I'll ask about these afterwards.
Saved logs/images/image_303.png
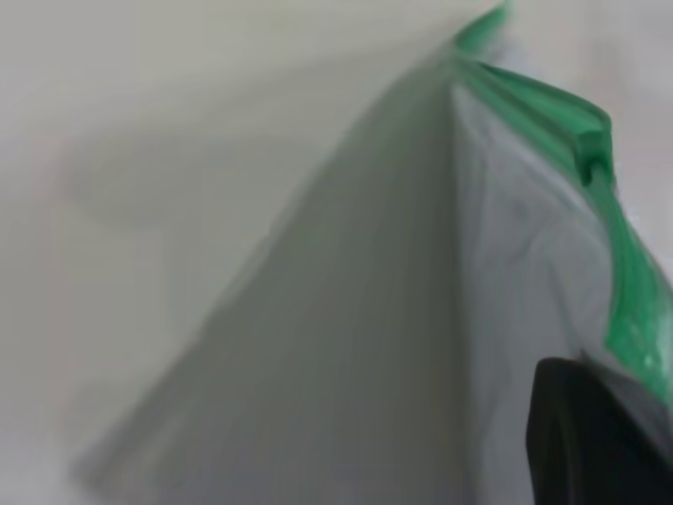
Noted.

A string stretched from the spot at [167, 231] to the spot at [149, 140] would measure one inch.
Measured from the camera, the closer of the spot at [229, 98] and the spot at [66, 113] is the spot at [66, 113].
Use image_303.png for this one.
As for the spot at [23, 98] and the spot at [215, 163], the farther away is the spot at [215, 163].
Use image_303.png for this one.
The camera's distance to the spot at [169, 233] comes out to seven inches.
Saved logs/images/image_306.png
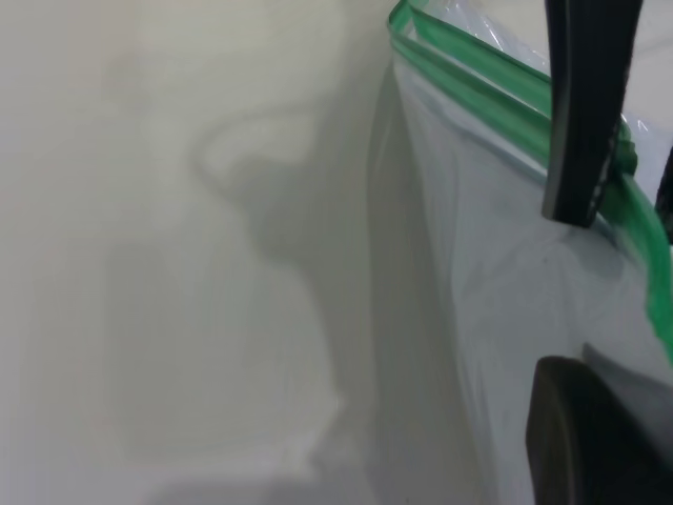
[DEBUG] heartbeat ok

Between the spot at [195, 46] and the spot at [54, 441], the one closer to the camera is the spot at [54, 441].
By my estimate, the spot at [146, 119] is eleven inches from the camera.
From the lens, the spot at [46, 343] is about nine inches away.
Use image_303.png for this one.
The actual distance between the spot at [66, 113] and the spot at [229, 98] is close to two inches.
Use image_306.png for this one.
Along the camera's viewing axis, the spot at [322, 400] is nine inches out.
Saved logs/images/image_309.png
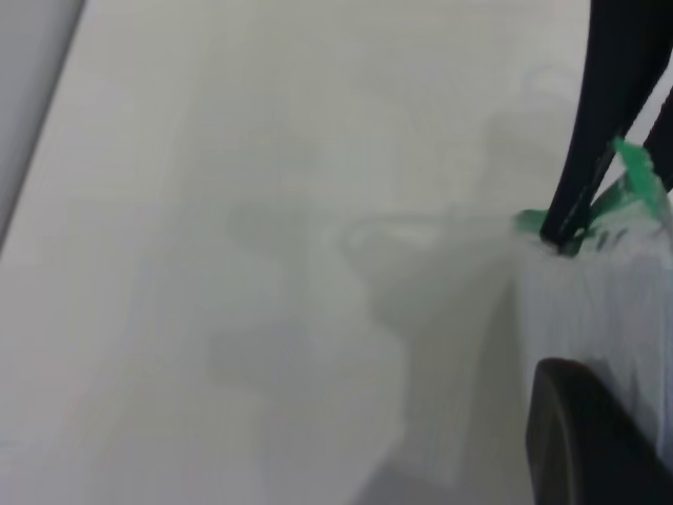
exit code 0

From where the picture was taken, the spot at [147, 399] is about twelve inches away.
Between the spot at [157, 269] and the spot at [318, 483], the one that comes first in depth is the spot at [318, 483].
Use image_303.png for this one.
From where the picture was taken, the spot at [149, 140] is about seven inches away.
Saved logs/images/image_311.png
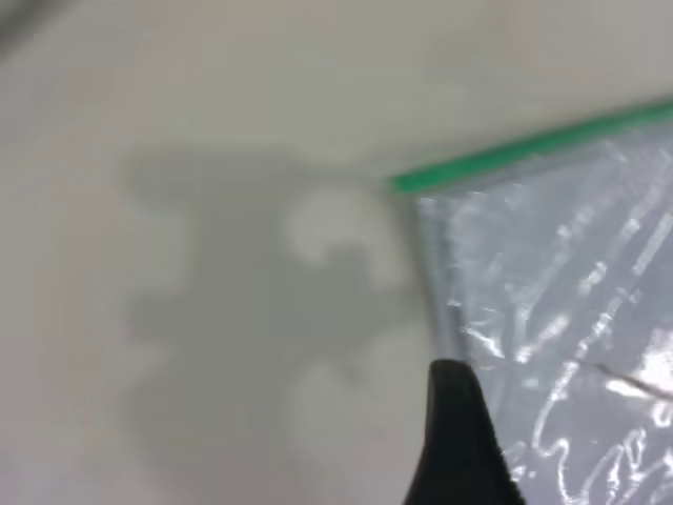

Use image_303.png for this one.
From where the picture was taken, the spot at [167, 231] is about seven inches away.
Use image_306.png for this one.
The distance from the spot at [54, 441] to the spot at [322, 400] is four inches.
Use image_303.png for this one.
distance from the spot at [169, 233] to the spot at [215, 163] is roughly one inch
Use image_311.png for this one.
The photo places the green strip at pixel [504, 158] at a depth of fourteen inches.
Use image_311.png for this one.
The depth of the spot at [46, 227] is thirteen inches.
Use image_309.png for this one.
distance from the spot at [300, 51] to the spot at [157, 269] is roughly seven inches
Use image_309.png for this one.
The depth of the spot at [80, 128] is fifteen inches.
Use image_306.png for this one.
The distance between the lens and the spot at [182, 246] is ten inches.
